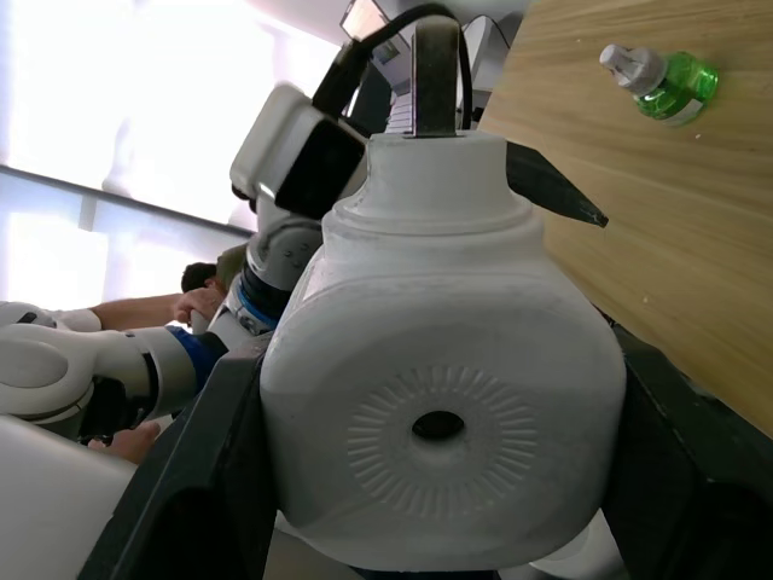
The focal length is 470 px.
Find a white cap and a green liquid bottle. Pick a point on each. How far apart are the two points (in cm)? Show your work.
White cap: at (637, 69), depth ≈ 30.3 cm
Green liquid bottle: at (672, 87), depth ≈ 30.6 cm
Gap across the image ≈ 2.7 cm
Depth gap = 30.6 - 30.3 = 0.3 cm
Straight-line distance = √(gap across the image² + depth gap²) = √(2.7² + 0.3²) = 2.7 cm
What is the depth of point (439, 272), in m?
0.068
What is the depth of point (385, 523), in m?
0.078
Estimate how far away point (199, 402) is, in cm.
7.0
